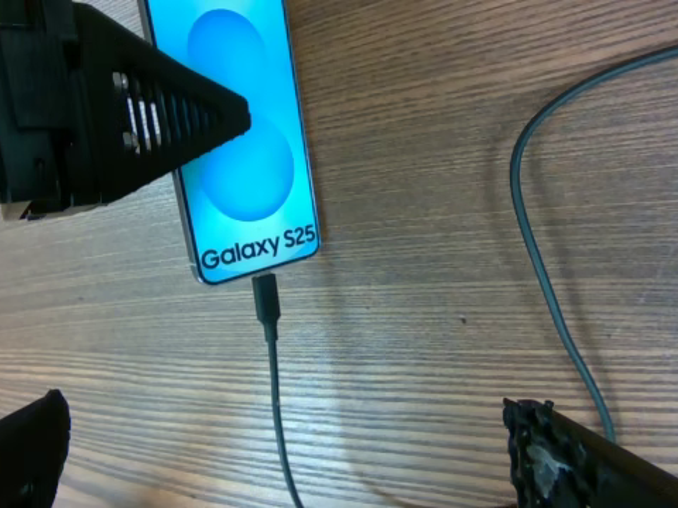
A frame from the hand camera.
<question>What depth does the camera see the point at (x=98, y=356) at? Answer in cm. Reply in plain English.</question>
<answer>The depth of the point at (x=98, y=356) is 32.7 centimeters.</answer>
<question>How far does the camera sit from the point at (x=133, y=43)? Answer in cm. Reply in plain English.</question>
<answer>The point at (x=133, y=43) sits 15.0 centimeters from the camera.</answer>
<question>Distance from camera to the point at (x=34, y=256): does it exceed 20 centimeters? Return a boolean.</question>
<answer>True</answer>
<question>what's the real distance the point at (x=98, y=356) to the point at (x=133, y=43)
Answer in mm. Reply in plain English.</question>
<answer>Going straight from the point at (x=98, y=356) to the point at (x=133, y=43) covers 256 millimeters.</answer>
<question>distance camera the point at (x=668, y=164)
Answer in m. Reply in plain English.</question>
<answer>The point at (x=668, y=164) sits 0.194 meters from the camera.</answer>
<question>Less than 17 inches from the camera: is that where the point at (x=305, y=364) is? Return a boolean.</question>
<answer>True</answer>
